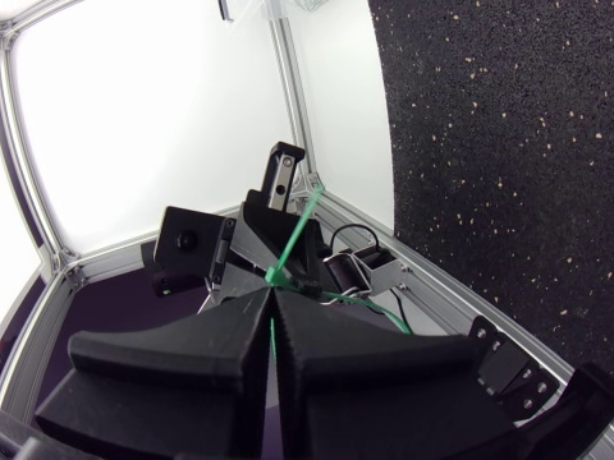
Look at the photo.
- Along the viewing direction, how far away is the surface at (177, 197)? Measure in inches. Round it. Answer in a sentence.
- From where the picture was taken, the surface at (177, 197) is about 28 in away.
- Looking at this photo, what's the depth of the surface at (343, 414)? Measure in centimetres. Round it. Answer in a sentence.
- The surface at (343, 414) lies at roughly 4 cm from the camera.
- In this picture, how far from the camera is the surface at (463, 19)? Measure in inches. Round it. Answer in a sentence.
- Seen from the camera, the surface at (463, 19) lies at a depth of 8 in.
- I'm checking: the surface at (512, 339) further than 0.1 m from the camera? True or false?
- true
